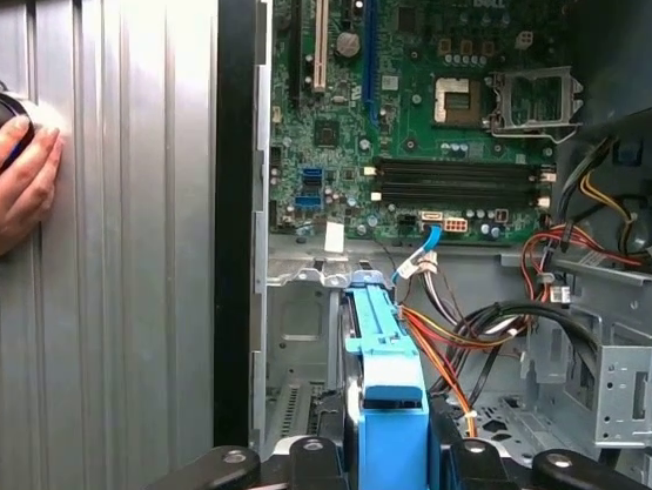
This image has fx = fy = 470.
Is the surface at 631,277 farther from the camera than the surface at 490,295? Yes or no? -> no
Is the surface at 569,420 farther from the camera than the ribbed table seen at 123,253? Yes or no? -> no
Can you tell how far the surface at 24,296 is from the camera (centimetres)? -> 43.1 centimetres
Tell me how far into the scene the surface at 335,175 sits, measured from the camera. (in centimetres) -> 40.3 centimetres
Tell me how far it is between the surface at 569,420 and the ribbed table seen at 123,253. (in centimetres) -> 40.6 centimetres
Estimate the distance from the camera to the surface at 456,214. (in centimetres) -> 40.0 centimetres
